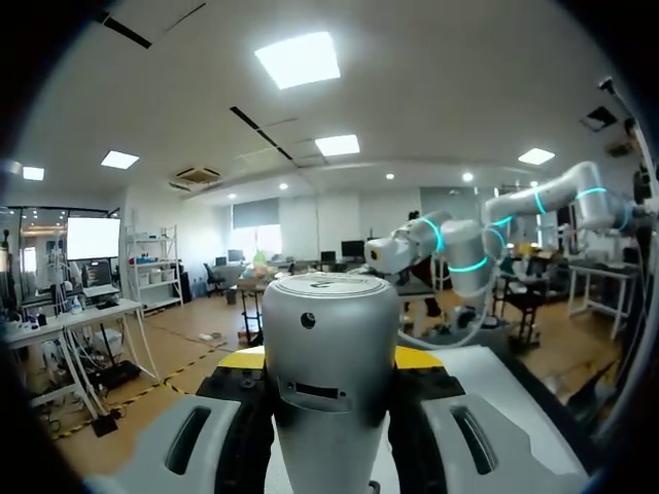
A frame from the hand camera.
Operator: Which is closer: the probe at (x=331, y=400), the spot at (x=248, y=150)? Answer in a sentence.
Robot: In the depth comparison of the probe at (x=331, y=400) and the spot at (x=248, y=150), the closer one is the probe at (x=331, y=400).
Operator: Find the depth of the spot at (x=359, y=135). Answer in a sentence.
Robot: The z-distance from the camera to the spot at (x=359, y=135) is 2.75 m.
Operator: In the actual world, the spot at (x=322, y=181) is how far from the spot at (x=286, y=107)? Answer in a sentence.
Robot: The 3D distance between the spot at (x=322, y=181) and the spot at (x=286, y=107) comes to 2.49 m.
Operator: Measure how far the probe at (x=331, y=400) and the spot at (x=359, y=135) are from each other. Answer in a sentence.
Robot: Between the probe at (x=331, y=400) and the spot at (x=359, y=135), the distance is 3.21 m.
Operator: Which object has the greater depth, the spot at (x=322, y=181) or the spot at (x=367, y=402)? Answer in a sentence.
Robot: For the spot at (x=322, y=181) versus the spot at (x=367, y=402), the deeper object is the spot at (x=322, y=181).
